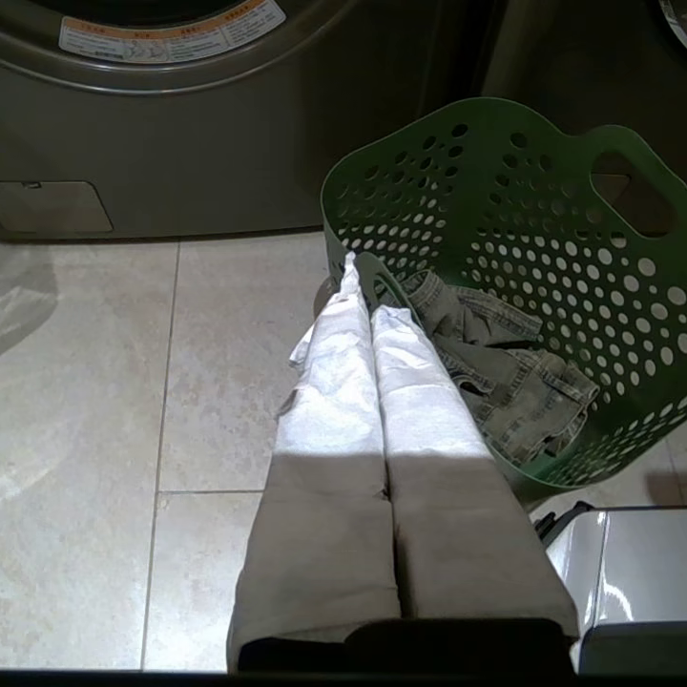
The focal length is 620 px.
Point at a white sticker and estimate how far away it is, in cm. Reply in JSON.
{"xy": [202, 39], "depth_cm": 64.1}
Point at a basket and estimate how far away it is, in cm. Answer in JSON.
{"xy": [461, 198], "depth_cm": 76.9}
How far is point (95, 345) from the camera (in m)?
0.86
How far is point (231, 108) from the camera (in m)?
0.72
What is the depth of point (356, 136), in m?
0.78
